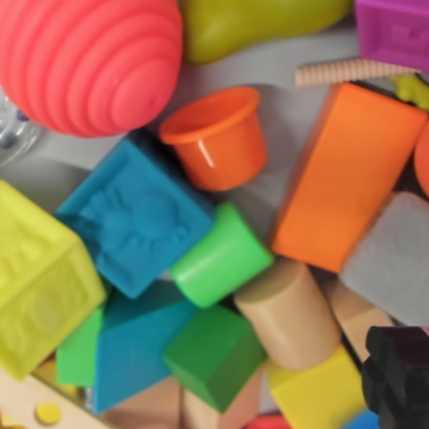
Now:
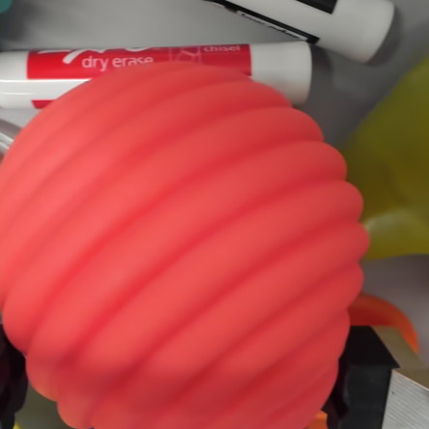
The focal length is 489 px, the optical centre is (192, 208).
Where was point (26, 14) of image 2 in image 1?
out of view
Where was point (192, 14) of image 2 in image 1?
out of view
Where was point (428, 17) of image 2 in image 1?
out of view
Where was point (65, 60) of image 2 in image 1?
out of view
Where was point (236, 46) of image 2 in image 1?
out of view
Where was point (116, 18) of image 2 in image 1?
out of view
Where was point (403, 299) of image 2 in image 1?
[271, 97]
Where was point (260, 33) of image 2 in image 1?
out of view
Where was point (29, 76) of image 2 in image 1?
out of view
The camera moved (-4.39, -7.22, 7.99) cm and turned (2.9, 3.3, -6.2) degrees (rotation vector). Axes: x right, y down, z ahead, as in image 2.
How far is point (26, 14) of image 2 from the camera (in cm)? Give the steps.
In image 1: out of view, so can't triangulate
Depth ≈ 14.8 cm
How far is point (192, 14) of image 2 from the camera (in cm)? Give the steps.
In image 1: out of view, so can't triangulate
Depth ≈ 14.9 cm
